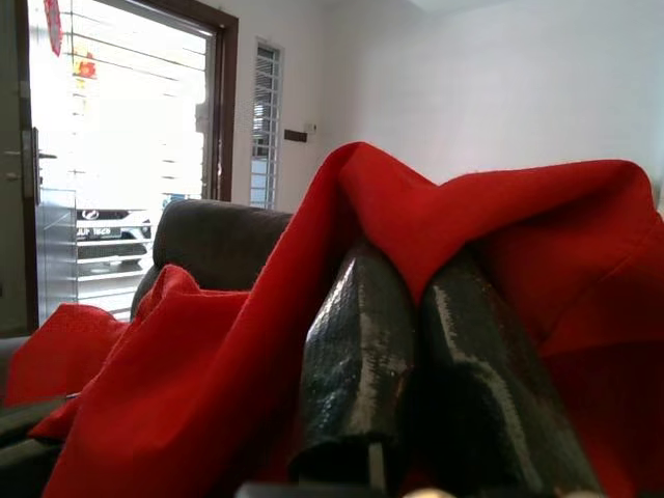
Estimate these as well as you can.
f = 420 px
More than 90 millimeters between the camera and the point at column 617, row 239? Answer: No
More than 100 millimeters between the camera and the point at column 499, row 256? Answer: No
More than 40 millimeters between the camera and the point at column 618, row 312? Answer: Yes
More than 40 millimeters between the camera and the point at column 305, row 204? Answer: Yes
